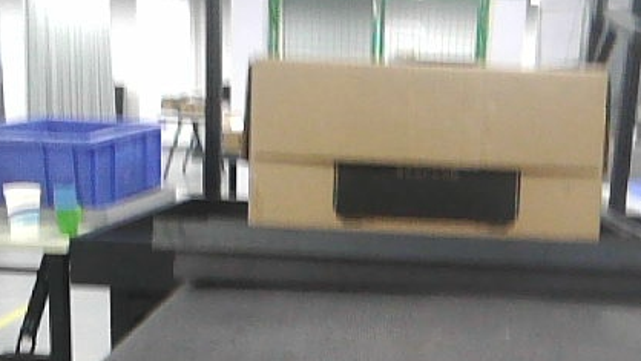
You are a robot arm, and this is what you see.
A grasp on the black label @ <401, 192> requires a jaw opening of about 0.07 meters.
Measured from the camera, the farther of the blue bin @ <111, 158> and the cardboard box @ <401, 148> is the blue bin.
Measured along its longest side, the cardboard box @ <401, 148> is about 0.46 meters.
